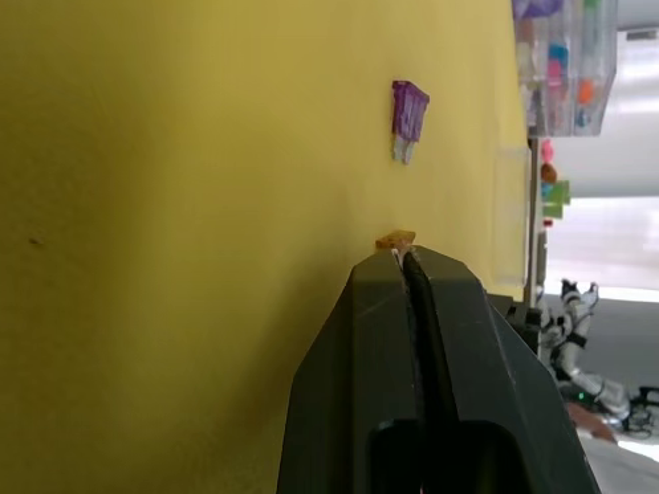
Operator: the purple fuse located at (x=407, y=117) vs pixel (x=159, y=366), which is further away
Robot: the purple fuse located at (x=407, y=117)
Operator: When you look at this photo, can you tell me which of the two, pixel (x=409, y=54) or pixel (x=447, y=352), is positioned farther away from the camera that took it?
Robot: pixel (x=409, y=54)
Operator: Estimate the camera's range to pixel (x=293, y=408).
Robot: 2.7 inches
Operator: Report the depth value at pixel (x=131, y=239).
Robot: 2.4 inches
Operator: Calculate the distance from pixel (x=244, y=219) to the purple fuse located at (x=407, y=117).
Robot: 3.0 inches
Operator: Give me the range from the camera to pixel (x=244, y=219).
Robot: 3.0 inches
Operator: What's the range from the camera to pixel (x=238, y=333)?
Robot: 3.0 inches
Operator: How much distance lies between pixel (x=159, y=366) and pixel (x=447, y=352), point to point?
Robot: 1.4 inches
